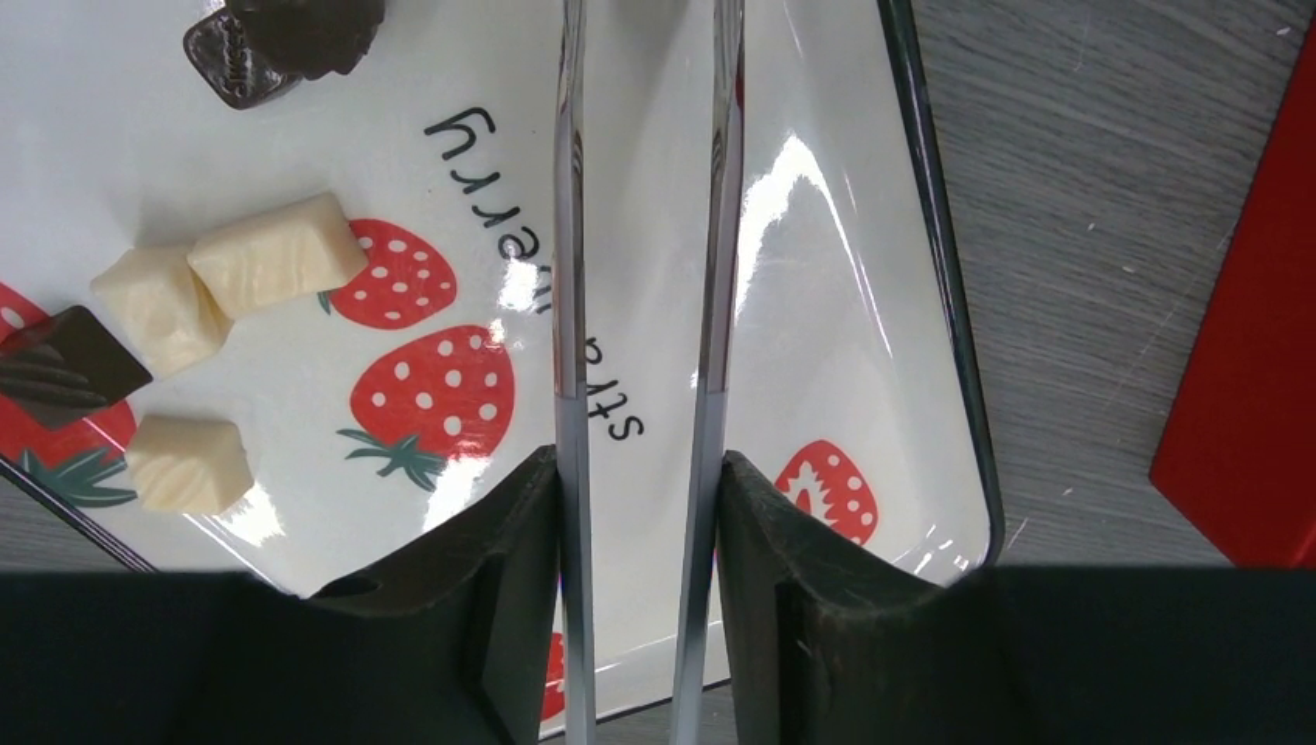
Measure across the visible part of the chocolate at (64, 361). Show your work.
Actual size: about 2.6 cm
Edge pixels: (46, 320), (89, 415)
Apparent size = sqrt((89 - 46)^2 + (415 - 320)^2) = 104 px
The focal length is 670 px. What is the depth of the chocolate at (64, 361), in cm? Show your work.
Depth = focal length * actual size / apparent size = 670 * 2.6 / 104 = 16.8 cm
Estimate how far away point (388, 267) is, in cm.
17.8
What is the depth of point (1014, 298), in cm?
20.1
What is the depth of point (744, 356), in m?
0.20
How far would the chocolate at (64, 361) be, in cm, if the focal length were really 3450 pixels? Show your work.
Depth = focal length * actual size / apparent size = 3450 * 2.6 / 104 = 86.2 cm
